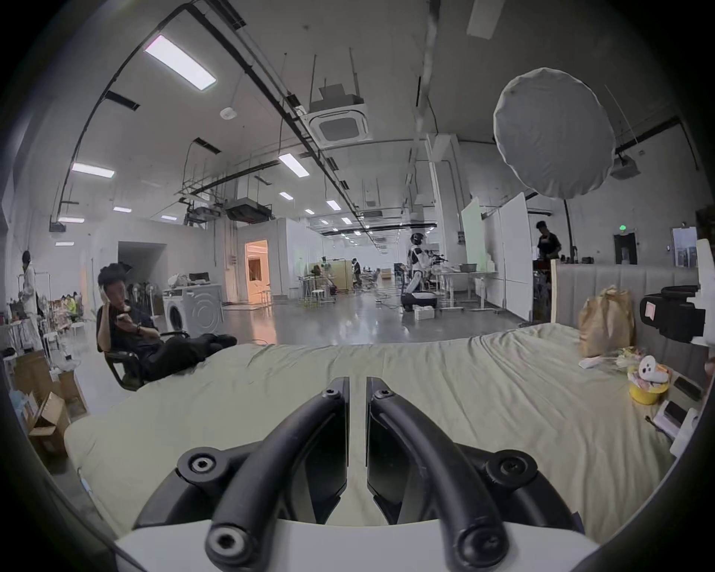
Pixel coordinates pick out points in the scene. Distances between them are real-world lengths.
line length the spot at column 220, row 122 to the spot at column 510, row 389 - 20.9 feet
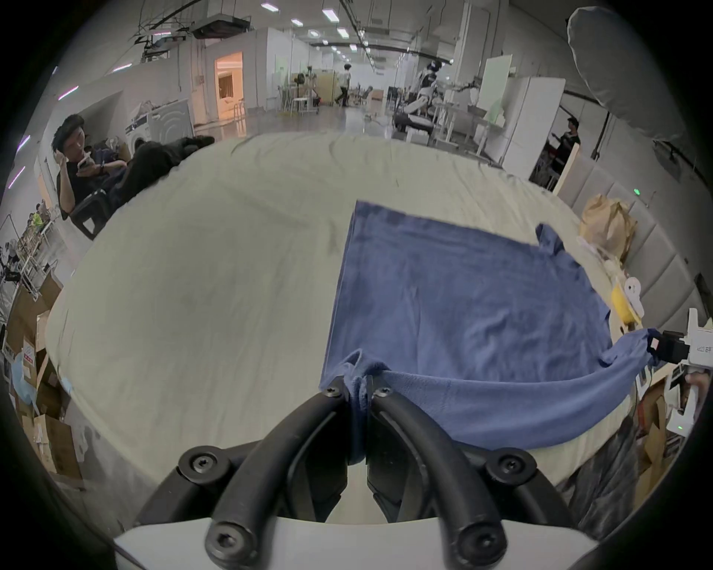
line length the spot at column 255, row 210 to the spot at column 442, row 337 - 1.2 feet
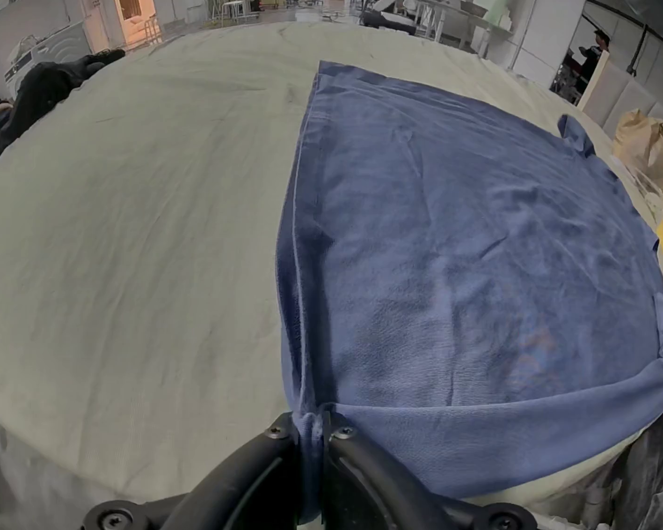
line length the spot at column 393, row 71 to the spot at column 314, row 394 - 1.5 feet
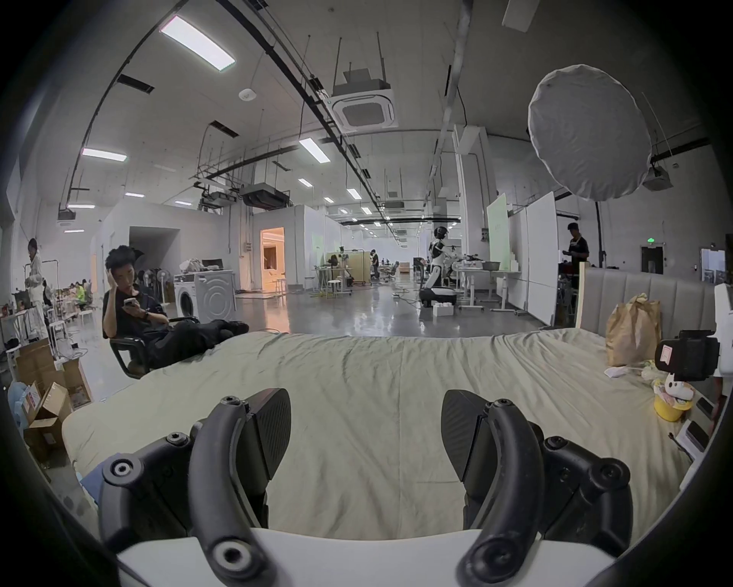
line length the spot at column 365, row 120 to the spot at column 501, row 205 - 9.4 feet
